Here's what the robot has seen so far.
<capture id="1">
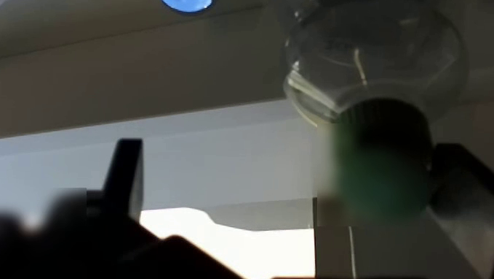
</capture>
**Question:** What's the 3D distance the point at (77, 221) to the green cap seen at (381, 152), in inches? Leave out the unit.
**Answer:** 3.5

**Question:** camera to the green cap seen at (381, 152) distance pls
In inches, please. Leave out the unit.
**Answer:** 6.3

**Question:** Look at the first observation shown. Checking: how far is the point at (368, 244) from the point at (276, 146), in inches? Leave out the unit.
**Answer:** 3.7

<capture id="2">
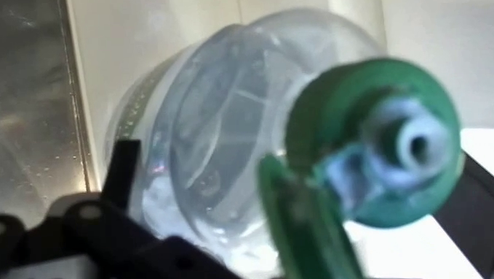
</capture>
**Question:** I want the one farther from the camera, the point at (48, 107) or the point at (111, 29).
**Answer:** point at (48, 107)

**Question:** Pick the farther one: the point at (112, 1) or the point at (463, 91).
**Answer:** point at (112, 1)

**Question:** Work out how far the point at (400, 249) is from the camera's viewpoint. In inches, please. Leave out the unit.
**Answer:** 9.0

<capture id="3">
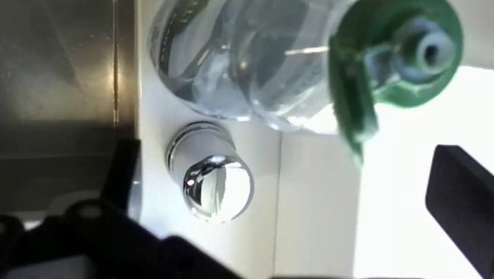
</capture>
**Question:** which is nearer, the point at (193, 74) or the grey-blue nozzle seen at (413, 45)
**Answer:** grey-blue nozzle seen at (413, 45)

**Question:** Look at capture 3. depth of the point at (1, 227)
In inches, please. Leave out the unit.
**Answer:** 4.1

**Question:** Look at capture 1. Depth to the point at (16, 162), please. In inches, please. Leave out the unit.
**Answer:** 14.7

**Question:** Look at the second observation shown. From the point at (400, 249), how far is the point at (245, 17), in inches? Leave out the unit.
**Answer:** 6.0

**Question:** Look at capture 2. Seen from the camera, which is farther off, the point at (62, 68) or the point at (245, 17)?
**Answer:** point at (62, 68)

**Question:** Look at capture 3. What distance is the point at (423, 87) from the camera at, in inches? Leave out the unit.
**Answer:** 5.0

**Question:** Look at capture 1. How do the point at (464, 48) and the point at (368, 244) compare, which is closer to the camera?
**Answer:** point at (464, 48)

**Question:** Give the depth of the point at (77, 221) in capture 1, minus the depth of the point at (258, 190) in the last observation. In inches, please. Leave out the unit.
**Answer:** -10.3

